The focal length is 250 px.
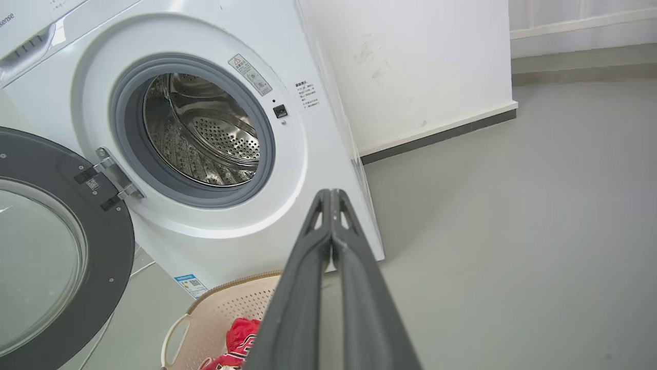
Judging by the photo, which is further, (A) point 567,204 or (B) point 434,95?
(B) point 434,95

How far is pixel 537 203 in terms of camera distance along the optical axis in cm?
68.0

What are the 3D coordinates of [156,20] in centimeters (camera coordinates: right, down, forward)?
(-28.1, -26.3, 40.4)

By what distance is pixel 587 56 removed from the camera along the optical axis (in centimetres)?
114.3

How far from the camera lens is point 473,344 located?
476 mm

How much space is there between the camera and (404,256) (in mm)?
701

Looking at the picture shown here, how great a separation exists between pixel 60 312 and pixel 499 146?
1.30 m

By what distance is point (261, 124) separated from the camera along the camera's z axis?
49.9 cm

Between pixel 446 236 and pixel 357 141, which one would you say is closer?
pixel 446 236

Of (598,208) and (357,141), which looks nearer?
(598,208)

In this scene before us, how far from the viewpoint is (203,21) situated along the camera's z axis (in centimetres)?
39.6

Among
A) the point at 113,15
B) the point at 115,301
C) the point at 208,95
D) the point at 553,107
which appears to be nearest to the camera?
the point at 113,15

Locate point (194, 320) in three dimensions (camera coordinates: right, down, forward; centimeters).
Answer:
(-31.6, 33.0, 59.3)

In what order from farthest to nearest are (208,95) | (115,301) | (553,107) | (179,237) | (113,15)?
(553,107) → (208,95) → (179,237) → (115,301) → (113,15)

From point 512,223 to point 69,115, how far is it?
1045 mm

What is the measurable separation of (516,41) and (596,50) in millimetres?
352

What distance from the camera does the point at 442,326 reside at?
523mm

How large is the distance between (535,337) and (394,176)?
26.39 inches

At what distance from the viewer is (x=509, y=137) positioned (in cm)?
95.7

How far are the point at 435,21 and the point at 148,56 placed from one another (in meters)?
0.89

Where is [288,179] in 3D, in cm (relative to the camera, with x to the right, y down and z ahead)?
(-8.6, -0.5, 56.2)

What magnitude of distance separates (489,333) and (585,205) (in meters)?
0.43

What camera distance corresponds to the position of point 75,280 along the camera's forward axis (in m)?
0.47
